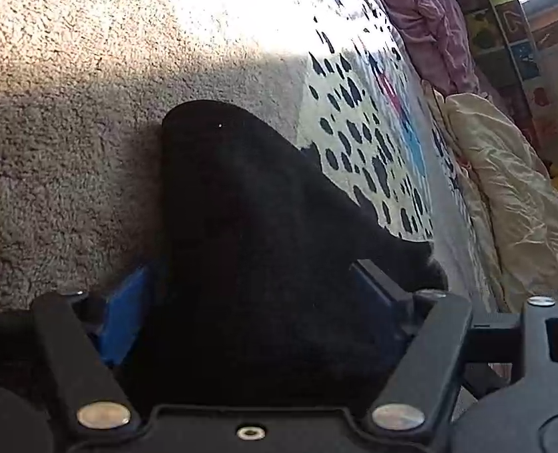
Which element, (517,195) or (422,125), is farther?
(517,195)

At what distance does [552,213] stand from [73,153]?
1241mm

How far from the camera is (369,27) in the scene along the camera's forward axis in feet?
2.559

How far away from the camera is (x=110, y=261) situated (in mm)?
143

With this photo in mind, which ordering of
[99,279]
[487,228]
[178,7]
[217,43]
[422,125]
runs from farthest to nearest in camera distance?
[487,228] > [422,125] > [217,43] > [178,7] > [99,279]

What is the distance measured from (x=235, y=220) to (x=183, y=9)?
0.138 metres

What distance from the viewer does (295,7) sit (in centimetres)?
42.1

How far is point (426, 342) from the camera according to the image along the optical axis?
0.084 metres

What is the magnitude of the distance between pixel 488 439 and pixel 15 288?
0.350 feet

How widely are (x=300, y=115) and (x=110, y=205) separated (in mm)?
200

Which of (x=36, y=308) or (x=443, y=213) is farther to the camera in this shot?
(x=443, y=213)

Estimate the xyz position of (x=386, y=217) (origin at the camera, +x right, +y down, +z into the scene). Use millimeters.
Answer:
(90, -6, 413)

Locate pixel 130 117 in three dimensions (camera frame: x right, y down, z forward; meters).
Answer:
(-0.054, -0.039, 0.173)

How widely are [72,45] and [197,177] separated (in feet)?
0.214

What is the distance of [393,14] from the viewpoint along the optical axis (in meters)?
1.122

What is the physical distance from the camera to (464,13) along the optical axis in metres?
1.533

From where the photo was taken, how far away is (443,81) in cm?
126.0

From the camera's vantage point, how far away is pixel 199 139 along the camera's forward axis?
17.3cm

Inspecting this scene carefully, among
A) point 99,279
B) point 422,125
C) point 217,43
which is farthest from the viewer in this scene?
point 422,125

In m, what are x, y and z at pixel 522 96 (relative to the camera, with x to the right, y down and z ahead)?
(0.935, -0.465, 1.686)

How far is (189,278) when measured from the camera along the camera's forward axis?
147 millimetres

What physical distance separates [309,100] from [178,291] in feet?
0.805

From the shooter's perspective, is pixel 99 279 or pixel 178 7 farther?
pixel 178 7
